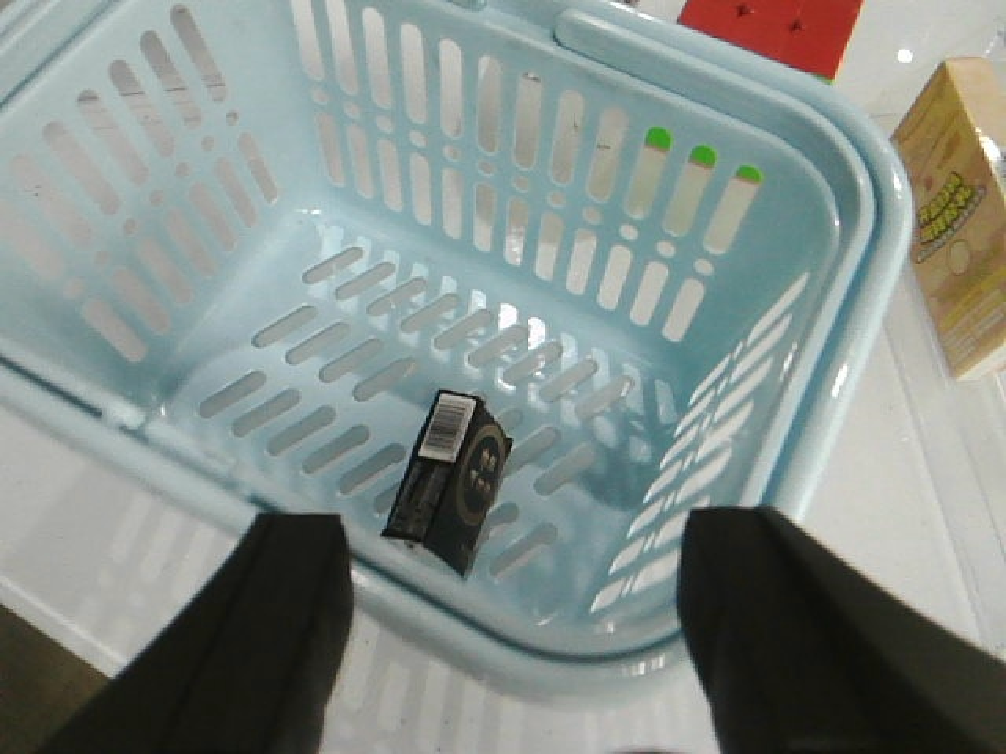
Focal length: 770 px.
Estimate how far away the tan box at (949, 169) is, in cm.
41.2
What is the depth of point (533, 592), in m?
0.37
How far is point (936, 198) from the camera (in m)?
0.43
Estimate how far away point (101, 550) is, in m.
0.38
